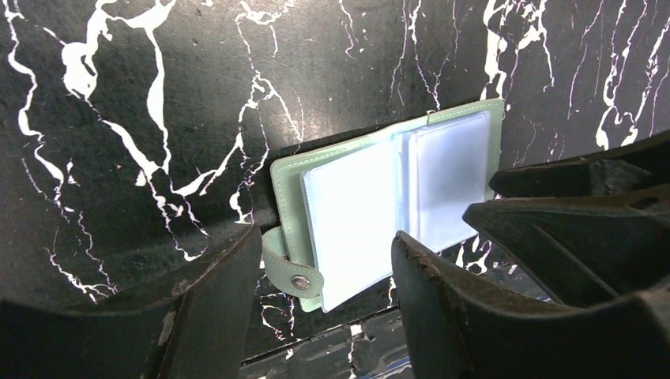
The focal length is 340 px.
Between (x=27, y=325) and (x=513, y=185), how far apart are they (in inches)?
9.17

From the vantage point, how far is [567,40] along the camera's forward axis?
0.234 metres

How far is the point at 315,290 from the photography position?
0.569ft

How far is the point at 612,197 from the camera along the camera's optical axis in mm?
147

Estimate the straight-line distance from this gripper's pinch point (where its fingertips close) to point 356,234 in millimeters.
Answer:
64

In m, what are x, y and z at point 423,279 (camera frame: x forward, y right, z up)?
(0.093, 0.026, -0.024)

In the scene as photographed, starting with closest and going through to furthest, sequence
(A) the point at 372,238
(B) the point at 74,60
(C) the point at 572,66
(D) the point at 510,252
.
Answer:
1. (B) the point at 74,60
2. (D) the point at 510,252
3. (A) the point at 372,238
4. (C) the point at 572,66

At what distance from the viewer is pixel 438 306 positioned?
0.082m

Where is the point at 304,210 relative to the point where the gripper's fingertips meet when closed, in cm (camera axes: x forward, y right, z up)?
(4.2, -1.1, 0.8)

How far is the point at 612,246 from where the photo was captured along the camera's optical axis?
150 mm

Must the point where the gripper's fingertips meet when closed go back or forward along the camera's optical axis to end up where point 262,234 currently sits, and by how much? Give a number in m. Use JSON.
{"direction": "forward", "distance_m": 0.045}

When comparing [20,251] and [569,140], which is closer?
[20,251]

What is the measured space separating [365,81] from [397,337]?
0.214m

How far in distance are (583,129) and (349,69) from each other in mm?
225

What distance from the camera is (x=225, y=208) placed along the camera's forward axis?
17.9cm

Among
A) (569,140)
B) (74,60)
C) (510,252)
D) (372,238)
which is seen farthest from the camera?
(569,140)

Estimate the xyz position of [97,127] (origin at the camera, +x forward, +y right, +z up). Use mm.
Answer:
(142, -97, 27)

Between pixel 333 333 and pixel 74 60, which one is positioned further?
pixel 333 333

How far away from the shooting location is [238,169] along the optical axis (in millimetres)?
173

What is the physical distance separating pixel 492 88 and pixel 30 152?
24.9 centimetres

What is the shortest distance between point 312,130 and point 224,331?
114 mm

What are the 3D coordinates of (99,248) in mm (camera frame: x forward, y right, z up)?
(160, -109, -26)

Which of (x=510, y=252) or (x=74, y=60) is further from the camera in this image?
(x=510, y=252)

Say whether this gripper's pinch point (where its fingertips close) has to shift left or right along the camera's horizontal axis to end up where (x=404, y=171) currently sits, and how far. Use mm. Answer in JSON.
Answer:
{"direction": "right", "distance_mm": 48}

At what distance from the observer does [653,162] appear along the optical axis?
170 mm

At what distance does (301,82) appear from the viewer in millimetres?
170

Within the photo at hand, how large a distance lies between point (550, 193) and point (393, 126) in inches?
4.02
